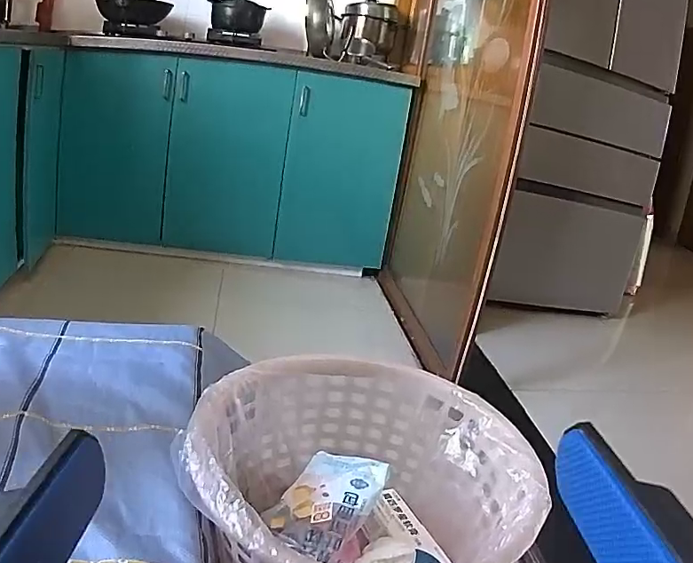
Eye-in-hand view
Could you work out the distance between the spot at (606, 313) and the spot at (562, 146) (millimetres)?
Looks like 784 millimetres.

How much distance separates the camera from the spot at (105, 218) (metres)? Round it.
1.84 metres from the camera.

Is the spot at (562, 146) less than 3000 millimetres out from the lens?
yes

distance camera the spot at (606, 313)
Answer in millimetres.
I'd say 2176 millimetres.

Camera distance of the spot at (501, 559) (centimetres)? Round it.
About 31 centimetres.

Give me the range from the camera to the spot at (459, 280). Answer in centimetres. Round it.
About 139 centimetres.

